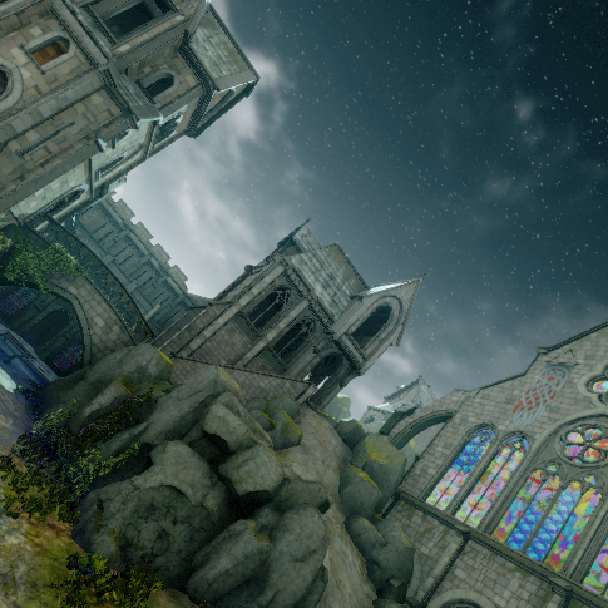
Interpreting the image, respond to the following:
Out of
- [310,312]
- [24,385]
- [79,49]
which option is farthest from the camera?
[310,312]

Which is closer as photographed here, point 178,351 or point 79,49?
point 79,49

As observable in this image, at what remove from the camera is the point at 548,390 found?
2672 cm

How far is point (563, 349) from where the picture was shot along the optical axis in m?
29.0

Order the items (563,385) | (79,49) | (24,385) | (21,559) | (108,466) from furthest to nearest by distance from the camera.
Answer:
(563,385) > (24,385) > (79,49) > (108,466) > (21,559)

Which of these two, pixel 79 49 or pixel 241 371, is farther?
pixel 241 371

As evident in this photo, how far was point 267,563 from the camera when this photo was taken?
1290 cm

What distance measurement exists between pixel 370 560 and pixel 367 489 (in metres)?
3.82

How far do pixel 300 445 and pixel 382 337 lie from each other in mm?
13748

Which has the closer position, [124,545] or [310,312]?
[124,545]

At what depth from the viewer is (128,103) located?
2014 centimetres

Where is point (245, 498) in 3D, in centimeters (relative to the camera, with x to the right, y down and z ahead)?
(-224, 726, 1448)

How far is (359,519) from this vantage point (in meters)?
20.8

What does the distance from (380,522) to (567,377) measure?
14.9 metres

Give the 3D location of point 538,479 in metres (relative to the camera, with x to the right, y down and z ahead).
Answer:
(18.34, 13.99, 32.89)

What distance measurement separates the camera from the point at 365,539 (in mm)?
20164

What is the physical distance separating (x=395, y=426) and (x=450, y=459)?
6.03 metres

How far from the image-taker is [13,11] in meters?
17.4

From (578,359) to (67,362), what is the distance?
47.2 meters

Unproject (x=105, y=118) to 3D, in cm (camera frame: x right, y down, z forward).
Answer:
(-1004, -929, 1982)

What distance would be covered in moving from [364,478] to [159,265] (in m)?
32.1

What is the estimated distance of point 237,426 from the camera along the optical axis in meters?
15.5

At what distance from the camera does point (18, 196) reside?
17399 millimetres
